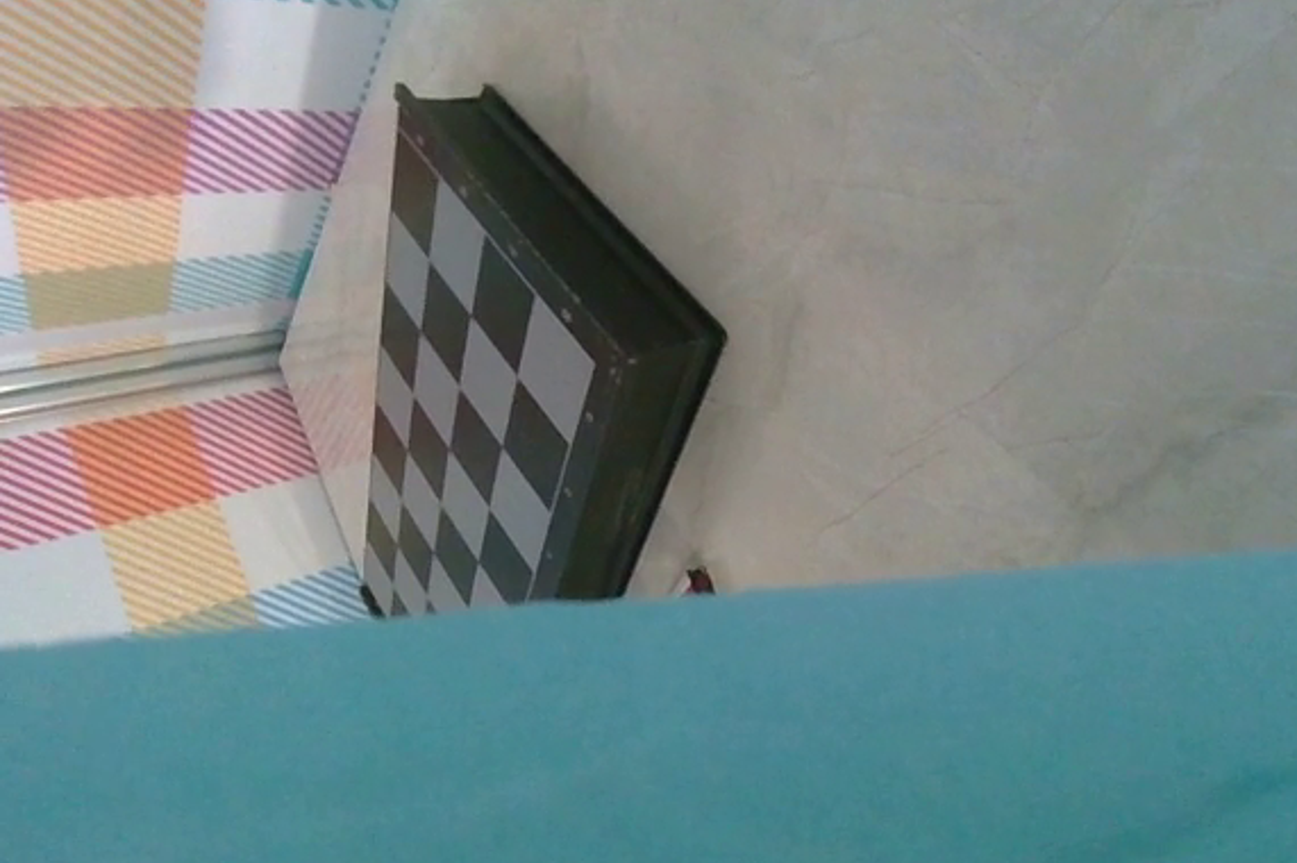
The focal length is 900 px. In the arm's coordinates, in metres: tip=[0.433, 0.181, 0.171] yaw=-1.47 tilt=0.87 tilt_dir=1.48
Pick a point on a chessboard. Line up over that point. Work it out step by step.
Chessboard: at (548, 357)
Going straight down, the gripper lands at: (1284, 474)
Error right in the image ≈ -0.231 m
Error up in the image ≈ -0.001 m
Image right, in the arm's axes = (cos(yaw), sin(yaw)) = (cos(-1.47), sin(-1.47)) = (0.101, -0.995)
Image up, in the arm's axes = (-sin(yaw), cos(yaw)) = (0.995, 0.101)
Move = error right * image right + error up * image up = -0.231 * (0.101, -0.995) + (-0.001) * (0.995, 0.101) = (-0.024, 0.230) m
Goal = tip + move = (0.433, 0.181) + (-0.024, 0.230) = (0.409, 0.411) m
Distance to move = sqrt((-0.024)^2 + 0.230^2) = 0.231 m
Lined up already (within 0.02 m)? 0.231 >= 0.02, so no
